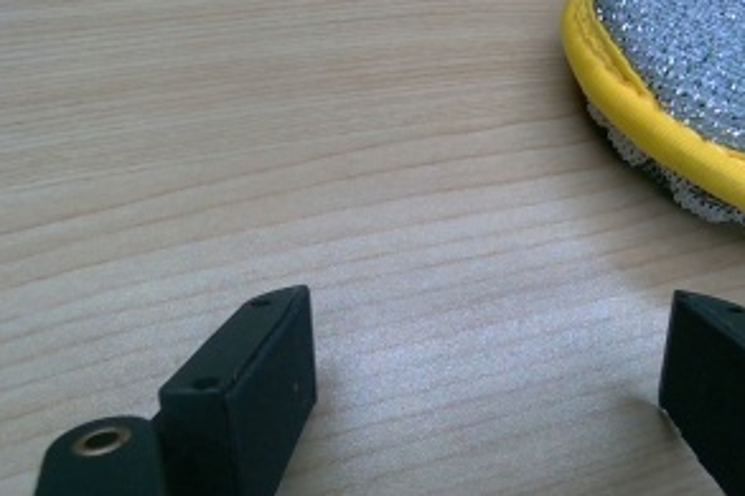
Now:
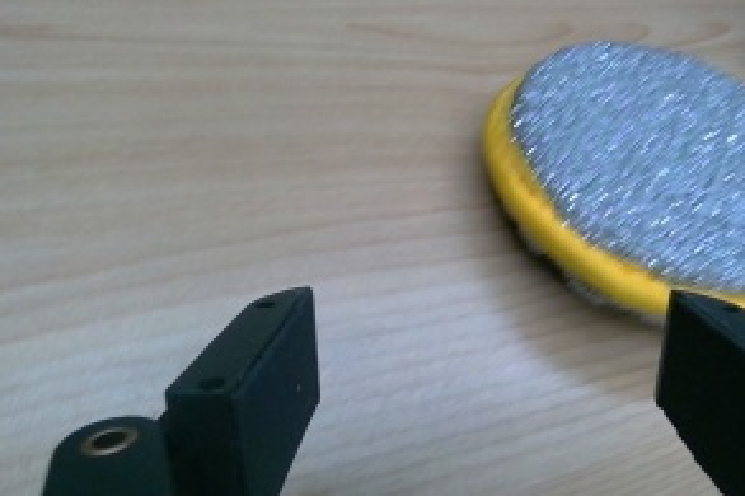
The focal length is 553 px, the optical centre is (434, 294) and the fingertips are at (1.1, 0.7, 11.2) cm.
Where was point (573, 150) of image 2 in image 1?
[679, 23]
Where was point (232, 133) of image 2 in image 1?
[272, 53]
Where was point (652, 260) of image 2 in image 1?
out of view
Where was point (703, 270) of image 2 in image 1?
out of view
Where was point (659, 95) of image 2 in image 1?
out of view
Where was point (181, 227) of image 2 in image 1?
[213, 155]
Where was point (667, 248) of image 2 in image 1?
out of view
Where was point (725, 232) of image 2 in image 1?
out of view
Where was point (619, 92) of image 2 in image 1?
out of view
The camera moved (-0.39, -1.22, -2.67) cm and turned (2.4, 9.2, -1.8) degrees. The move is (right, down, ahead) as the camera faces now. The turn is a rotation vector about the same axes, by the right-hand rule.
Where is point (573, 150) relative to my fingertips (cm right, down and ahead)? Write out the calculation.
In image 1: (679, 23)
Lens distortion: small
With the camera's turn undone = (679, 23) rotated by (-2.4, -9.2, 1.8) degrees = (583, 71)
Shift in y = 71 − 150 = -79 px
Pixels from centre = 71 − 294 = -223 px
Depth = (focal length × move down − pixels from centre × move ahead) ÷ shift = (553 × (-1.22) − (-223) × (-2.67)) ÷ (-79) = (-674.66 − 595.41) ÷ (-79) = -1270.07 ÷ (-79) = 16.1 cm
Right of the camera = (x − centre x) × depth ÷ focal length = (573 − 434) × 16.1 ÷ 553 = 4.0 cm
Down from the camera = (y − centre y) × depth ÷ focal length = (150 − 294) × 16.1 ÷ 553 = -4.2 cm
Offset = (right, down, depth) − fingertips = (4.0, -4.2, 16.1) − (1.1, 0.7, 11.2) = (2.9, -4.9, 4.9) cm
Is that point where the fingertips would close? no
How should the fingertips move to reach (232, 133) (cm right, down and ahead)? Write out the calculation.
In image 1: (272, 53)
Lens distortion: small
With the camera's turn undone = (272, 53) rotated by (-2.4, -9.2, 1.8) degrees = (182, 60)
Shift in y = 60 − 133 = -73 px
Pixels from centre = 60 − 294 = -234 px
Depth = (focal length × move down − pixels from centre × move ahead) ÷ shift = (553 × (-1.22) − (-234) × (-2.67)) ÷ (-73) = (-674.66 − 624.78) ÷ (-73) = -1299.44 ÷ (-73) = 17.8 cm
Right of the camera = (x − centre x) × depth ÷ focal length = (232 − 434) × 17.8 ÷ 553 = -6.5 cm
Down from the camera = (y − centre y) × depth ÷ focal length = (133 − 294) × 17.8 ÷ 553 = -5.2 cm
Offset = (right, down, depth) − fingertips = (-6.5, -5.2, 17.8) − (1.1, 0.7, 11.2) = (-7.6, -5.9, 6.6) cm
Is that point where the fingertips would close? no
